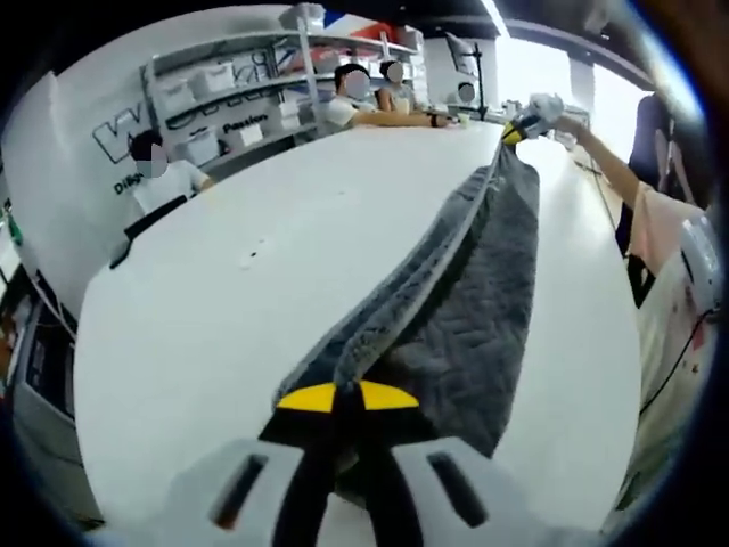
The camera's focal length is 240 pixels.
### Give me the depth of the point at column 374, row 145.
Roughly 29.9in.

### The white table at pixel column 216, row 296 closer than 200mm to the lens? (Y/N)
N

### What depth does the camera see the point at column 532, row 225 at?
Its depth is about 12.7in.

